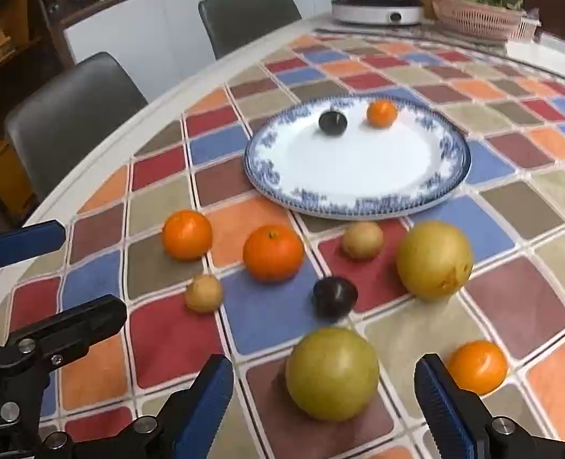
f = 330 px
Camera-wise, pixel <178, 168> or pixel <221, 27>, which is closer? -> pixel <178, 168>
Camera-wise, pixel <360, 75> or pixel <192, 25>, which is closer? -> pixel <360, 75>
Camera-wise, pixel <334, 185> or pixel <515, 349>, which is closer? -> pixel <515, 349>
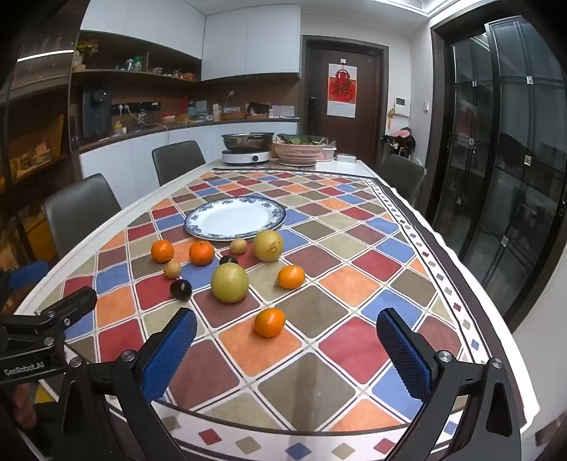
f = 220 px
Camera-wise, pixel <406, 305> or pixel <149, 257>, which is closer? -> pixel <406, 305>
Camera-wise, pixel <361, 144> or pixel <237, 101>, which is closer? -> pixel <237, 101>
Camera-wise, pixel <220, 165> or pixel <113, 353>, which is closer? -> pixel <113, 353>
